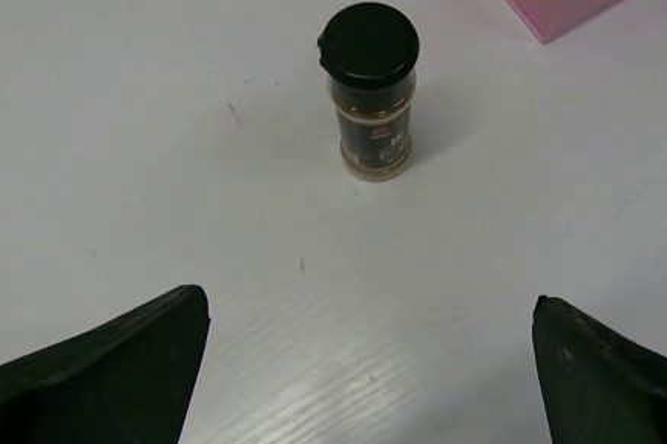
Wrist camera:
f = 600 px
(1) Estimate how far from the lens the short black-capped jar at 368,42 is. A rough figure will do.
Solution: It's about 24 cm away.
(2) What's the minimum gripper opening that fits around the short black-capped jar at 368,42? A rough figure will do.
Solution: roughly 4 cm
